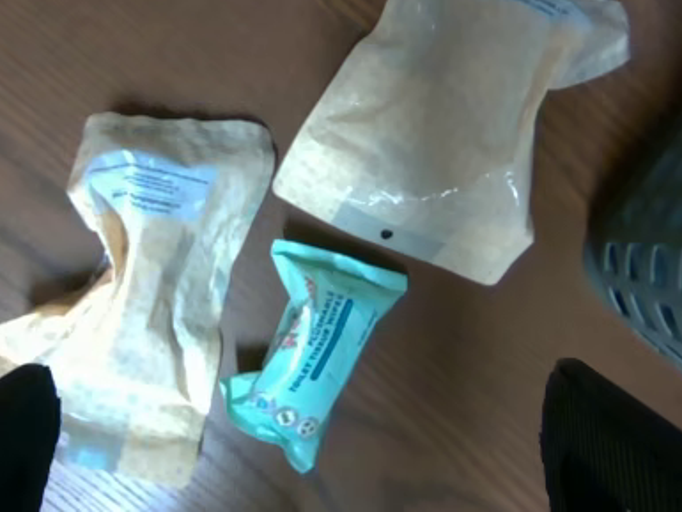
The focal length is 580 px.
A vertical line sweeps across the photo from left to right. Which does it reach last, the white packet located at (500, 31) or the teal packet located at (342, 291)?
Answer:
The white packet.
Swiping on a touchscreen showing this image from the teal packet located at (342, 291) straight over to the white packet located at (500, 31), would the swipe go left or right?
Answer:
Right.
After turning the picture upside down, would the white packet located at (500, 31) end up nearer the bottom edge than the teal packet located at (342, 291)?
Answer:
Yes.
